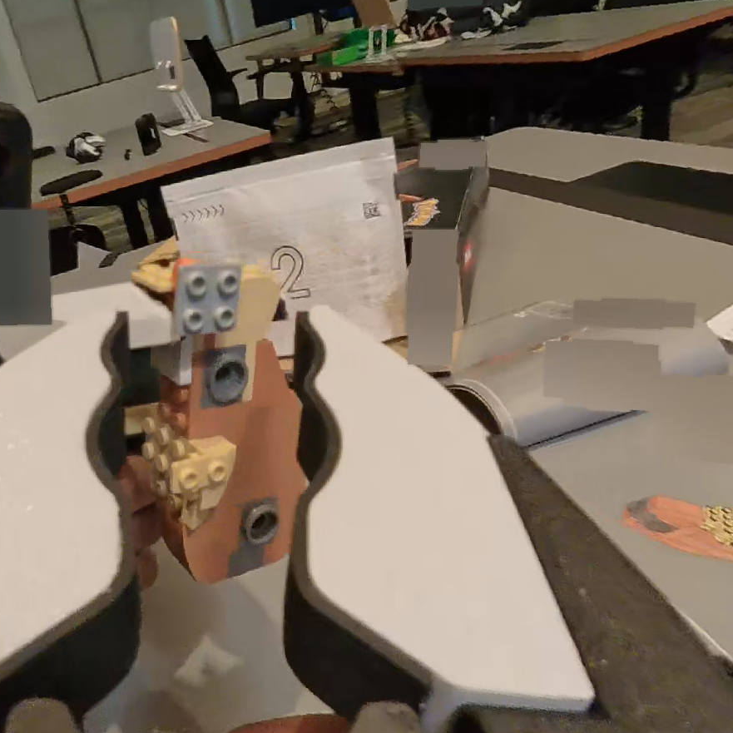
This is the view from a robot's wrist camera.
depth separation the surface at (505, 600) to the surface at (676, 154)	72.7 cm
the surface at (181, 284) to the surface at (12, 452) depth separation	6.0 cm
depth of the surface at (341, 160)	47.2 cm
